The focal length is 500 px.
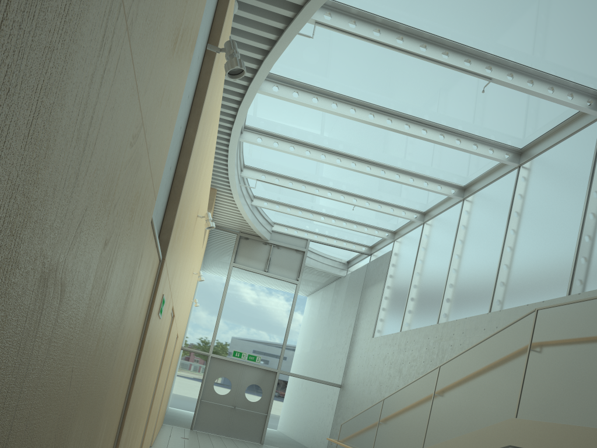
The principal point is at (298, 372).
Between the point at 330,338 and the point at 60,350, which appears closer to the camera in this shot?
the point at 60,350

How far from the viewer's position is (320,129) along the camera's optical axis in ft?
28.0

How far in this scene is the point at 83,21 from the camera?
0.80 m

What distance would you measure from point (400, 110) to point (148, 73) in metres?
7.20

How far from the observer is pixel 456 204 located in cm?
1012

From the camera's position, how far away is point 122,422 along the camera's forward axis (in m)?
3.06

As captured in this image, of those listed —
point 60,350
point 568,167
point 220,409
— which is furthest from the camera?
point 220,409

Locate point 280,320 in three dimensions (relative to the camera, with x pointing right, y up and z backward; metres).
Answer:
(-0.53, 1.49, -14.21)

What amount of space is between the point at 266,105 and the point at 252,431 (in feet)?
28.0

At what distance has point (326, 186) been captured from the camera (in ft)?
35.8

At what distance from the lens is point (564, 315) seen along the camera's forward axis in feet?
13.5

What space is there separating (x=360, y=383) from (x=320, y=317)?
102 inches

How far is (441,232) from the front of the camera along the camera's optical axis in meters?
10.5

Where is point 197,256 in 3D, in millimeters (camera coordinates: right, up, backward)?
(-1841, 2112, -9069)

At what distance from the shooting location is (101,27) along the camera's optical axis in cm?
90

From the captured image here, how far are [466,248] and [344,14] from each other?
4.78 meters

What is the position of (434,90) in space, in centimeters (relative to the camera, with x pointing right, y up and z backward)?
(190, 394, -693)

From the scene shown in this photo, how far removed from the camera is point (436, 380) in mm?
5926

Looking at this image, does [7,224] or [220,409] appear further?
[220,409]

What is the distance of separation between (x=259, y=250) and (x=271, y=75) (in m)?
7.04

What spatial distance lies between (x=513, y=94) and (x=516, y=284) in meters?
2.59

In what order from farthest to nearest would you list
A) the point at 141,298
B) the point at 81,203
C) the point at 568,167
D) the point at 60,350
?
the point at 568,167 → the point at 141,298 → the point at 60,350 → the point at 81,203

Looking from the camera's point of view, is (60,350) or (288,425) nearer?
(60,350)
